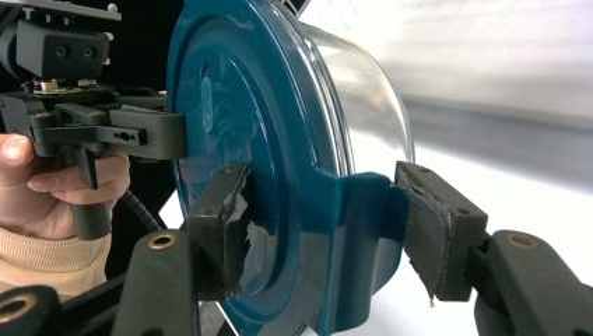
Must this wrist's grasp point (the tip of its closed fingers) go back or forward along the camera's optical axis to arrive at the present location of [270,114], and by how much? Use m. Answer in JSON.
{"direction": "back", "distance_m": 0.026}

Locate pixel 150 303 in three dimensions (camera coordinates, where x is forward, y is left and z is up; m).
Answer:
(0.048, 0.023, -0.021)

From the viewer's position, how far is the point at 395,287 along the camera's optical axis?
23.8cm

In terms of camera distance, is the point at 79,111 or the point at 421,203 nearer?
the point at 421,203

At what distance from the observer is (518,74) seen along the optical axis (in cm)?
24.5

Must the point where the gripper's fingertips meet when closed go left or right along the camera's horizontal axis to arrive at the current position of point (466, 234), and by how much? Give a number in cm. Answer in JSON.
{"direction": "right", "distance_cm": 2.9}

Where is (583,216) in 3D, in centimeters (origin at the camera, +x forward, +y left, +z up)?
(19.1, -18.2, -3.1)

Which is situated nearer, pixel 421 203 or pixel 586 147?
pixel 421 203

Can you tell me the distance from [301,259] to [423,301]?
179 millimetres

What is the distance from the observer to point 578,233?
0.619ft

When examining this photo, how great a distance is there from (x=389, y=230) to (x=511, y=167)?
0.199 metres

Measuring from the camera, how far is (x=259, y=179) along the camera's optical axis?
9.5 centimetres

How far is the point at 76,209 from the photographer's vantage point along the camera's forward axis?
21.0cm

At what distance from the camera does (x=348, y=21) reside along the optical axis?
434 millimetres

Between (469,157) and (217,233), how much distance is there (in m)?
0.248

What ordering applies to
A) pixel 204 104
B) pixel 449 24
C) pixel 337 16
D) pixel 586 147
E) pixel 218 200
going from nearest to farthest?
pixel 218 200 → pixel 204 104 → pixel 586 147 → pixel 449 24 → pixel 337 16

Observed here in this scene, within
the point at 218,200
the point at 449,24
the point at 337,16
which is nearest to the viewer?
the point at 218,200

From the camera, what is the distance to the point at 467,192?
9.45 inches

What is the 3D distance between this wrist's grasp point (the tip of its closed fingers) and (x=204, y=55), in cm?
7.0

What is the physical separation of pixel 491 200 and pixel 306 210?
0.674 ft

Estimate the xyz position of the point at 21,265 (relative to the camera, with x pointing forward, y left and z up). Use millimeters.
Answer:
(236, 214, -76)

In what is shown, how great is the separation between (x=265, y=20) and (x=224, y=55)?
0.088ft

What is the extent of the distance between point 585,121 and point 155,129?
0.271 metres

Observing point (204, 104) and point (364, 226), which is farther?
point (204, 104)

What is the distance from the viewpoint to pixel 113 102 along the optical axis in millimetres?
201

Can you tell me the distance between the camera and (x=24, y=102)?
154mm

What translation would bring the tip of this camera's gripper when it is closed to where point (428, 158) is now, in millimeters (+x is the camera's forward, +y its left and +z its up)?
(162, -111, 15)
